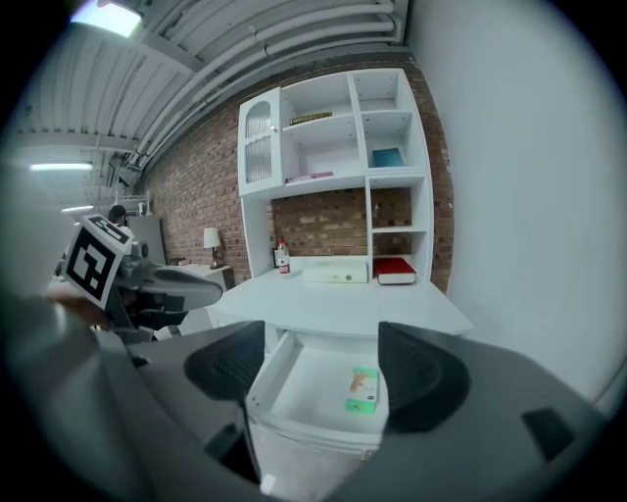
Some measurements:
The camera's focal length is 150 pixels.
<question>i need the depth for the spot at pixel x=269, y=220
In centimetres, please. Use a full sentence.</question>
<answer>The range from the camera to the spot at pixel x=269, y=220 is 113.9 centimetres.</answer>
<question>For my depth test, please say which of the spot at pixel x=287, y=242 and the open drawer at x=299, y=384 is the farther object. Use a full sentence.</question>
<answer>Of the spot at pixel x=287, y=242 and the open drawer at x=299, y=384, the more distant from the viewpoint is the spot at pixel x=287, y=242.</answer>
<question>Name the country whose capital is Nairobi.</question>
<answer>Nairobi is the capital of Kenya.</answer>
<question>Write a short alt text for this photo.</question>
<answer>A wrist-camera view of a white desk with shelves against a brick wall.</answer>
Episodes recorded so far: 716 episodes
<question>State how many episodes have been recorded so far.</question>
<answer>So far, 716 episodes have been recorded.</answer>
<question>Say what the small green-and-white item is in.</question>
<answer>the open white drawer</answer>
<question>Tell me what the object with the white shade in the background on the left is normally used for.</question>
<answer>lighting a room</answer>
